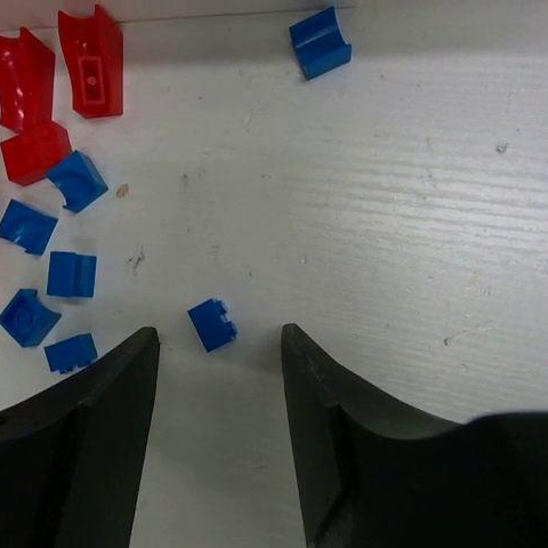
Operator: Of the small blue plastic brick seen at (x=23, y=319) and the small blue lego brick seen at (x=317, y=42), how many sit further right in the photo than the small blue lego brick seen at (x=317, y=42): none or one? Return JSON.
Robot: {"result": "none"}
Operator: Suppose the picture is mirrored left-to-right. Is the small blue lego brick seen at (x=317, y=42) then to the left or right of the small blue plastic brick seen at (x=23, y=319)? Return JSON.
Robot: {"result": "left"}
